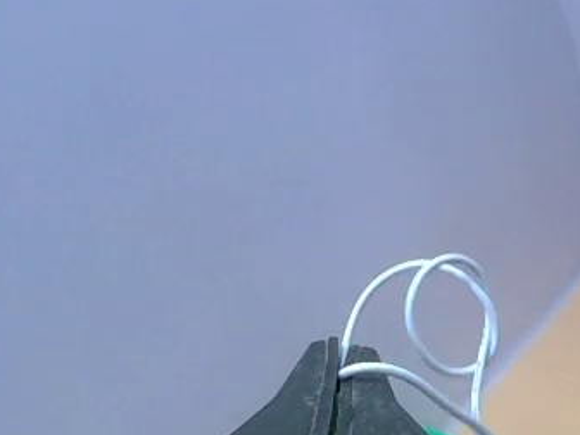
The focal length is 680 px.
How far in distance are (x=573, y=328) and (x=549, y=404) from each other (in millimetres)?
151

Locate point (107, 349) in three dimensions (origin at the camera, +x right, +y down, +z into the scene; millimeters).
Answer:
(-164, 121, 628)

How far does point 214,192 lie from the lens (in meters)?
0.675

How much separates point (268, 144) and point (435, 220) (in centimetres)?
24.7

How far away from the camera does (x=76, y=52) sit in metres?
0.597

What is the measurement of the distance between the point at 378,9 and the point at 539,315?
481 mm

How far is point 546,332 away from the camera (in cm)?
94.3

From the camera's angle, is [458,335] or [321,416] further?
[458,335]

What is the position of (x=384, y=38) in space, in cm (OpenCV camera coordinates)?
(10.7, -19.8, 76.8)

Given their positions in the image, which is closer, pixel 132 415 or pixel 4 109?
pixel 4 109

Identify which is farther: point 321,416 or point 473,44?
point 473,44

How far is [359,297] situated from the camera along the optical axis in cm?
77.0

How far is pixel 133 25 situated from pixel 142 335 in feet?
0.911

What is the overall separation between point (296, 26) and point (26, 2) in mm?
253

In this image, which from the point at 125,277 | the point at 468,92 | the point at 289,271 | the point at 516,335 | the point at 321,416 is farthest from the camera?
the point at 516,335

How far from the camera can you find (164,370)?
0.657m

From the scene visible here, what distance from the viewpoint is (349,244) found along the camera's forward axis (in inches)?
29.95

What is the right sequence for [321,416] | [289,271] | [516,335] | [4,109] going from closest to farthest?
[321,416], [4,109], [289,271], [516,335]

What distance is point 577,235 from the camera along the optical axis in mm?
963

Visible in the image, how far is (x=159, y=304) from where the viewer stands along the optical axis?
0.652m

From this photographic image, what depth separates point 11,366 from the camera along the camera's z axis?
1.924 ft

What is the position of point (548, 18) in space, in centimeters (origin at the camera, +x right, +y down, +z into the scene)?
(35.0, -27.0, 90.4)

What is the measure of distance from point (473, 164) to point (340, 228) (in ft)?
0.714
